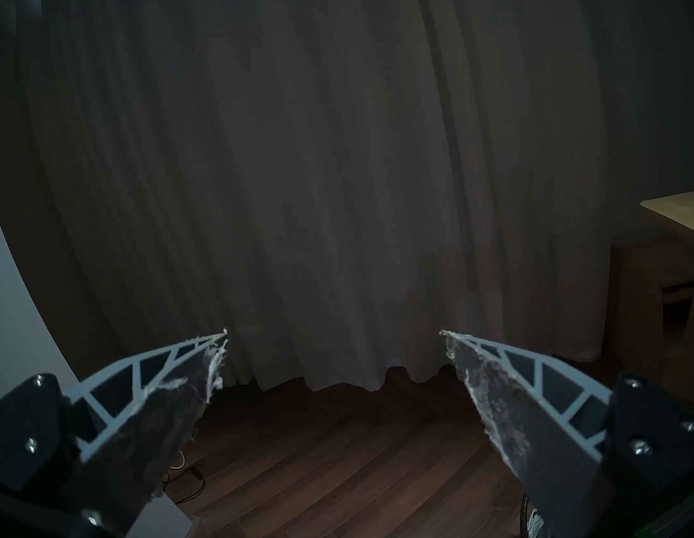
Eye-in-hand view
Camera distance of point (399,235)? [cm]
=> I'd estimate 103.5 cm.
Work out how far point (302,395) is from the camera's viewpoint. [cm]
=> It's roughly 131.7 cm from the lens.
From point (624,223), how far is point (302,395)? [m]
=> Looks like 1.372 m.
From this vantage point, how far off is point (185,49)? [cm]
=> About 92.5 cm.
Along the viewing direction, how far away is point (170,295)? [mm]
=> I'd say 1358 mm.
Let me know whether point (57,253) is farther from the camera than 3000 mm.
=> no
